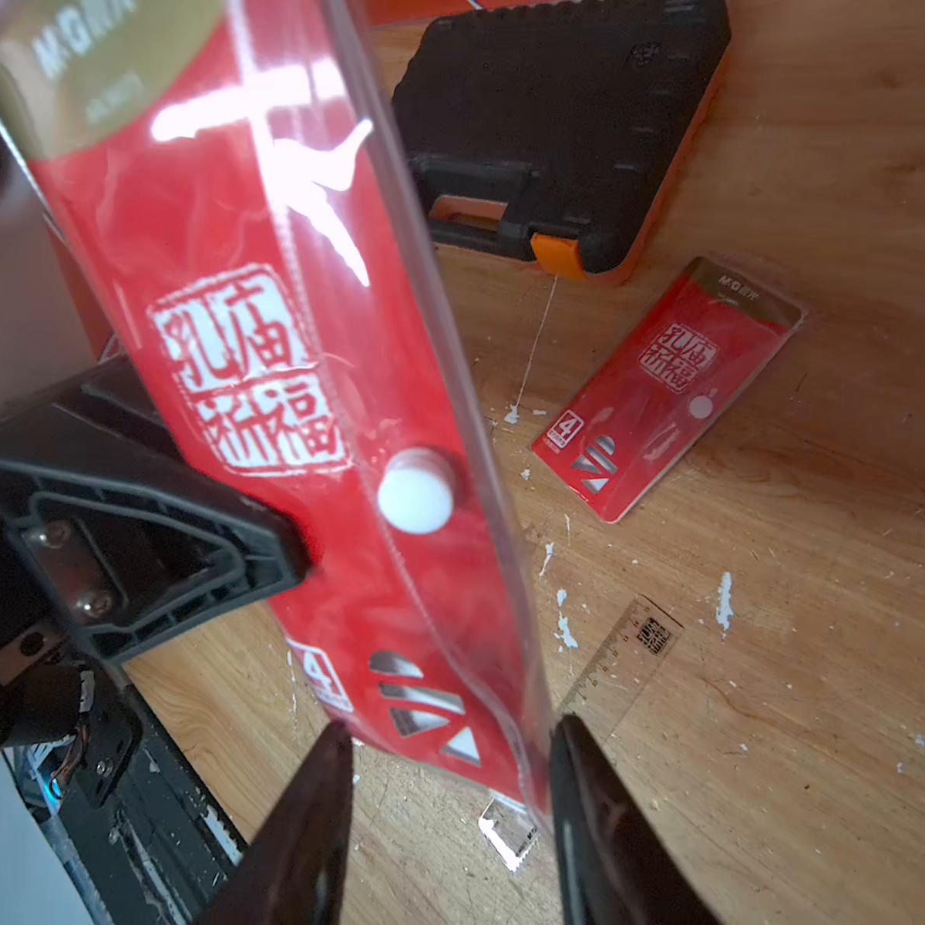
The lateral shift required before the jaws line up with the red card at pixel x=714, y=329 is 16 cm right.
